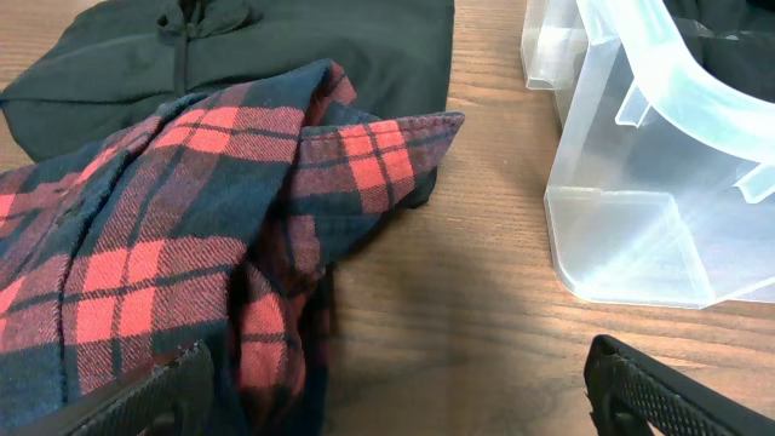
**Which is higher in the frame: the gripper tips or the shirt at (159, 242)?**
the shirt at (159, 242)

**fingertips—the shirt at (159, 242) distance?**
7.7 cm

